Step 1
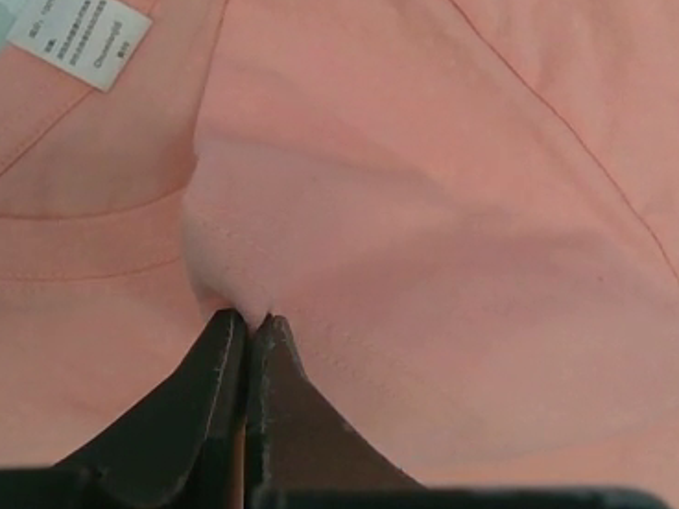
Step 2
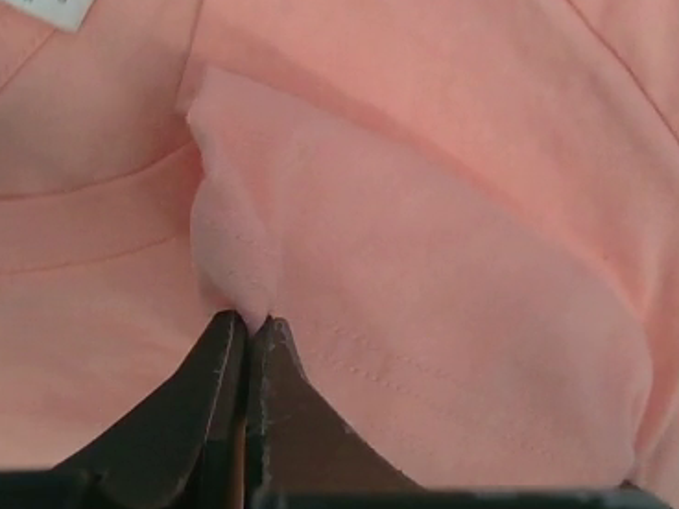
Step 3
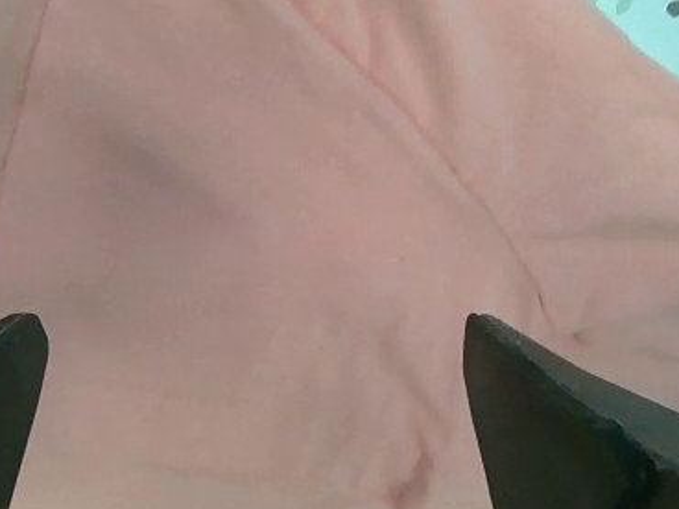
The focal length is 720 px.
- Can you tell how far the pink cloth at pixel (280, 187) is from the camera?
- That's 240 millimeters.
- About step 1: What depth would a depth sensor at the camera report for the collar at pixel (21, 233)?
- It's 212 millimeters away.
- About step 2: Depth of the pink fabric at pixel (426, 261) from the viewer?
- 202 millimeters, roughly.
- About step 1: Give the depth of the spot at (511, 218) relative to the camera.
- Roughly 239 millimeters from the viewpoint.
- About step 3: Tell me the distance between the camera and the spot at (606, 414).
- The spot at (606, 414) sits about 95 millimeters away.
